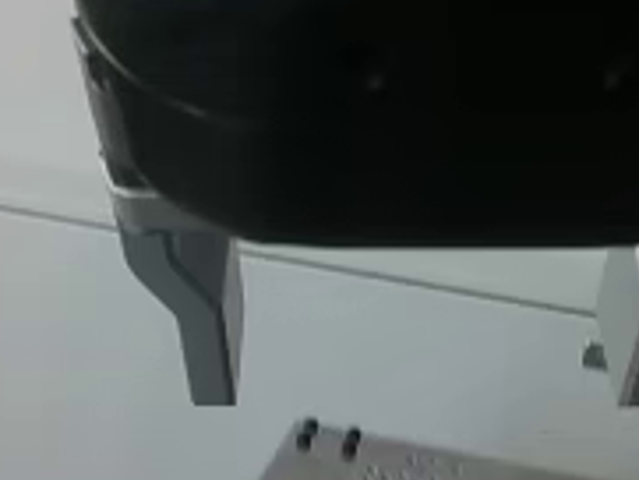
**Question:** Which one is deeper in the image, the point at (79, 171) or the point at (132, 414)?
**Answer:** point at (79, 171)

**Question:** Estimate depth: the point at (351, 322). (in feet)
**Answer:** 3.9

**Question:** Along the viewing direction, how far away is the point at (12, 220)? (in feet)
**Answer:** 4.0

